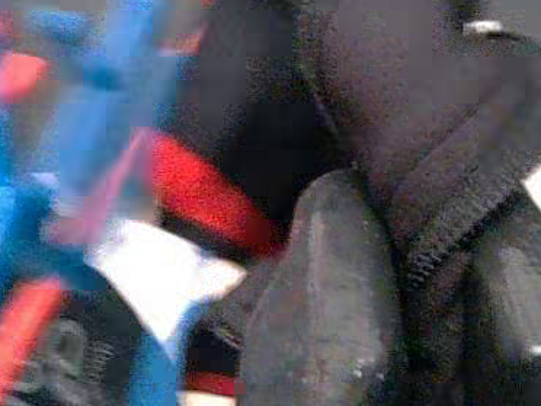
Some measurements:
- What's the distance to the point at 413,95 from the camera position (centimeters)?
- about 7.2 centimeters
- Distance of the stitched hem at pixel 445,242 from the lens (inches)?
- about 2.5 inches
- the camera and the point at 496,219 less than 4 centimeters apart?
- nope
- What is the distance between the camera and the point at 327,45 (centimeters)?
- about 8.1 centimeters
